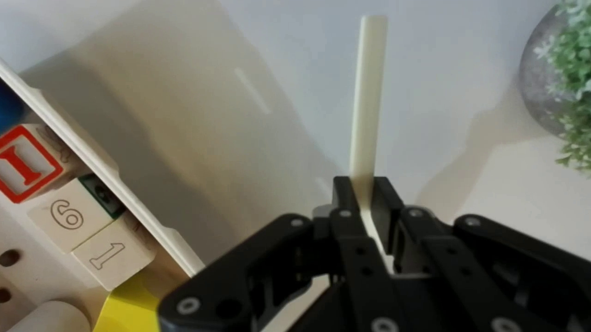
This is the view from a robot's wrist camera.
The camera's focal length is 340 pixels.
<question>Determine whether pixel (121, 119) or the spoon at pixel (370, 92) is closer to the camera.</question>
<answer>the spoon at pixel (370, 92)</answer>
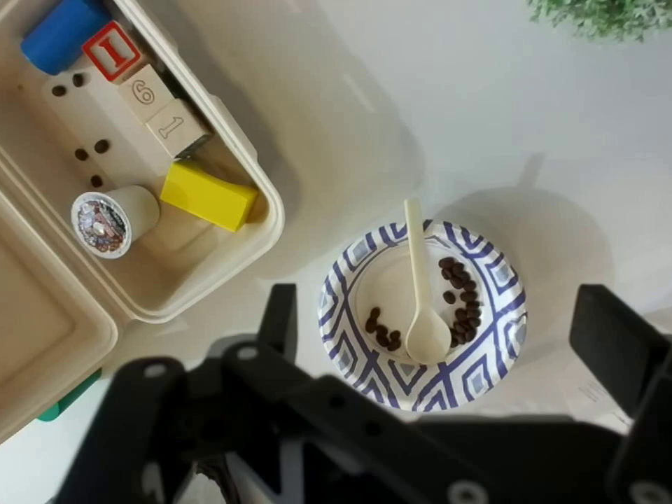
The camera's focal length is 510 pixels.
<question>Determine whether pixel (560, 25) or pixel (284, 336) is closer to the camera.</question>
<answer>pixel (284, 336)</answer>
